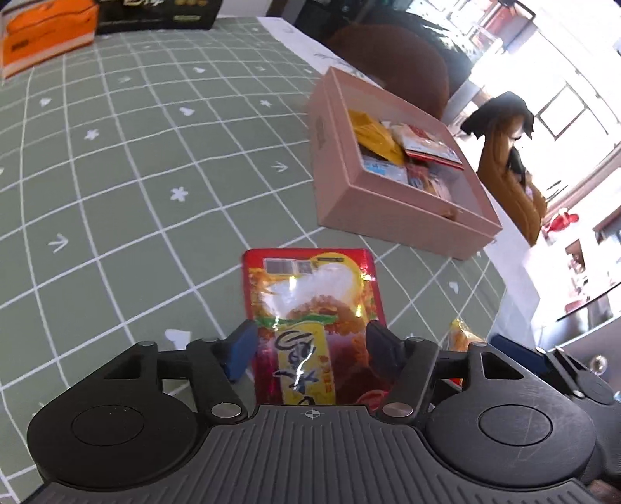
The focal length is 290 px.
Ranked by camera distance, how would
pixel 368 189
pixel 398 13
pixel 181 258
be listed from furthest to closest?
1. pixel 398 13
2. pixel 368 189
3. pixel 181 258

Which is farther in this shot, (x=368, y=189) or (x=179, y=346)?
(x=368, y=189)

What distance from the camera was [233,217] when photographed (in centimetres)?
21.1

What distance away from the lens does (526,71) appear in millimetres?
2656

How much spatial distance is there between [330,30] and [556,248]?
149.56 inches

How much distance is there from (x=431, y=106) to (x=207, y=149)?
89.8cm

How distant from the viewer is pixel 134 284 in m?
0.155

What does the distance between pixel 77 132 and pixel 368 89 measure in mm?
329

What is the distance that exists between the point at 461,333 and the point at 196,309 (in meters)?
0.225

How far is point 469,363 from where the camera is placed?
7.7 cm

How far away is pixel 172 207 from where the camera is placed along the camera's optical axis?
0.192 metres

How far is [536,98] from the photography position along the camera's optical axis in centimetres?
293.4

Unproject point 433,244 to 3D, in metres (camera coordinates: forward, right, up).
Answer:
(0.280, 0.126, 0.013)

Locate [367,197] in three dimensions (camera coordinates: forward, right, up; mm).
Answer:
(214, 43, 45)

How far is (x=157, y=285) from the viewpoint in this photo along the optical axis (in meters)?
0.162

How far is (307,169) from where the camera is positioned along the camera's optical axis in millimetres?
275

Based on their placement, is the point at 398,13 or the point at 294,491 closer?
the point at 294,491

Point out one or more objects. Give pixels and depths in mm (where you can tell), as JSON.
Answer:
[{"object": "red snack packet", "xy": [310, 302]}, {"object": "pink box", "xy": [392, 206], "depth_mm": 224}]
